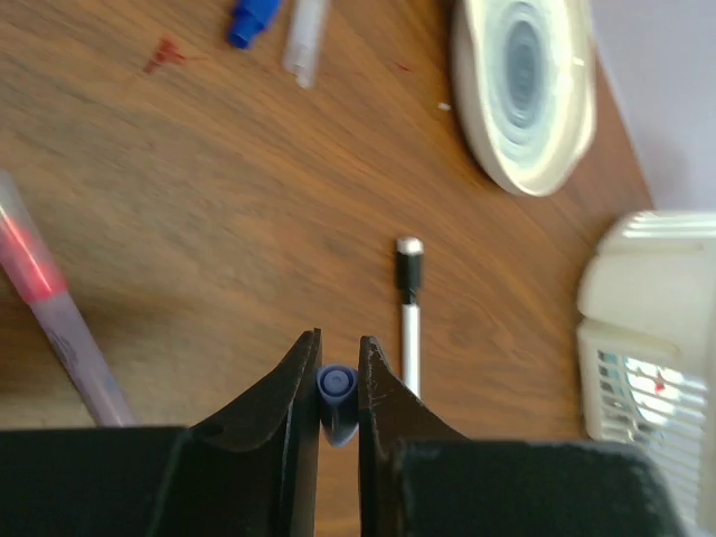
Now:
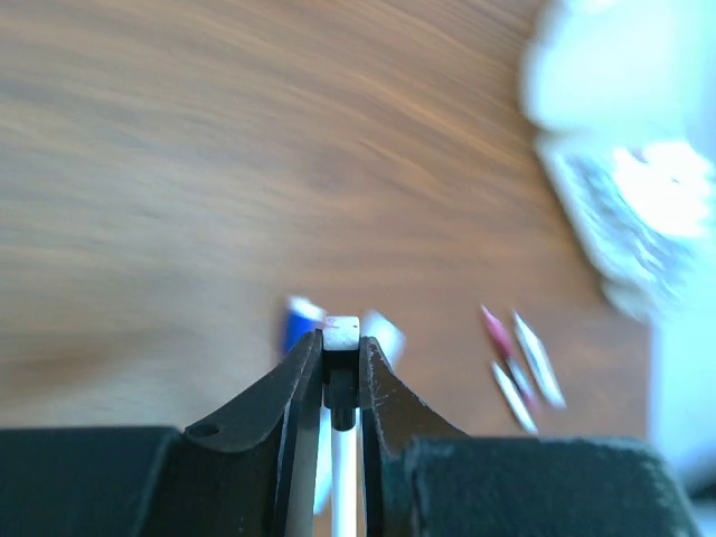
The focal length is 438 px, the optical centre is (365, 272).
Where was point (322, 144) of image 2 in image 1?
[466, 307]
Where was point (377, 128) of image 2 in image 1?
[496, 300]
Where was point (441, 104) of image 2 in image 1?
[533, 288]
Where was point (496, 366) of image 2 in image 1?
hidden
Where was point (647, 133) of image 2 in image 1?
[670, 358]
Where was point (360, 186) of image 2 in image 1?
[476, 341]
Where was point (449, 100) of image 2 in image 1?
[538, 285]
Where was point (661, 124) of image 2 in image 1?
[684, 357]
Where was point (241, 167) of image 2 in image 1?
[422, 317]
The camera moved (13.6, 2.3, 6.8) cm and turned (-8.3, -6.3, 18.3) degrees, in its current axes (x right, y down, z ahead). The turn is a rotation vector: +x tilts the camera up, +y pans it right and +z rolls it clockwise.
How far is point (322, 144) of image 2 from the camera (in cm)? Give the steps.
Match in image 1: (466, 307)
Lens distortion: small
Corrected for the turn = (466, 307) rotated by (8.3, 6.3, -18.3) degrees = (514, 202)
Parallax in x = 514 - 322 = 192 px
Pixels from centre = 514 - 365 = 149 px
Depth = (focal length × move right - pixels from centre × move ahead) / parallax = (438 × 13.6 - 149 × 6.8) / 192 = (5956.8 - 1013.2) / 192 = 4943.6 / 192 = 25.7 cm
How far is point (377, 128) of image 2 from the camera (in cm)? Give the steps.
Match in image 1: (496, 300)
Lens distortion: small
Corrected for the turn = (496, 300) rotated by (8.3, 6.3, -18.3) degrees = (543, 185)
Parallax in x = 543 - 377 = 166 px
Pixels from centre = 543 - 365 = 178 px
Depth = (focal length × move right - pixels from centre × move ahead) / parallax = (438 × 13.6 - 178 × 6.8) / 166 = (5956.8 - 1210.4) / 166 = 4746.4 / 166 = 28.6 cm
